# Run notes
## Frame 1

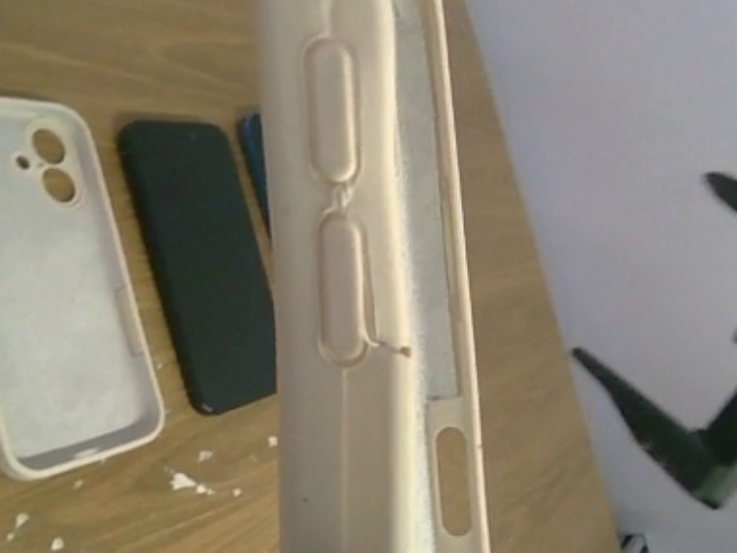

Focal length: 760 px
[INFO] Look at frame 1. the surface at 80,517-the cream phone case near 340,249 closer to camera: the cream phone case near 340,249
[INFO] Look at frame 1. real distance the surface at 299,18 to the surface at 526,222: 28.7 inches
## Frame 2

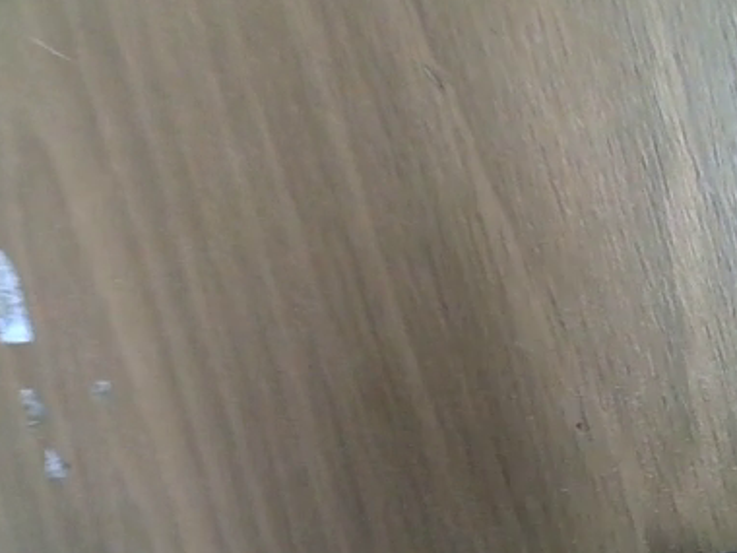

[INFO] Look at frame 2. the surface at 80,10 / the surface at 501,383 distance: 3.8 inches
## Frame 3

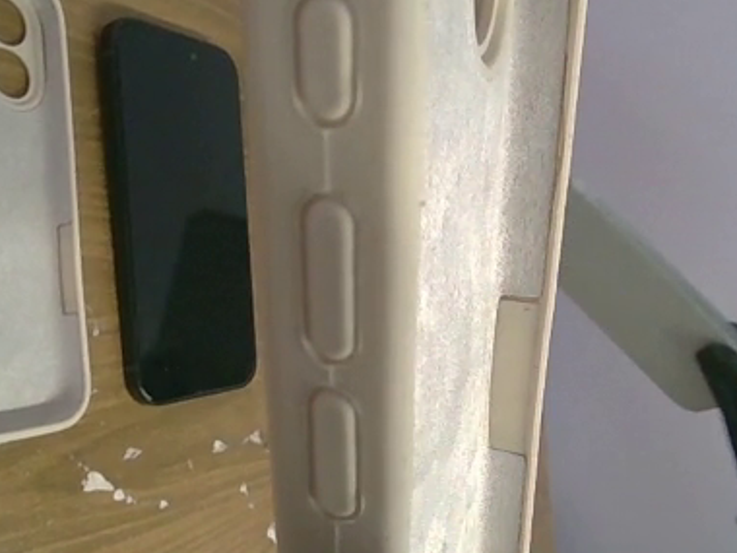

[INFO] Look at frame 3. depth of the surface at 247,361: 13.0 inches
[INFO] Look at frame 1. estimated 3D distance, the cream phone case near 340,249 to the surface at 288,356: 0.4 inches
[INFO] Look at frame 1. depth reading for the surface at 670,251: 30.1 inches
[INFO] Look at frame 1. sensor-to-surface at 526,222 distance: 30.4 inches
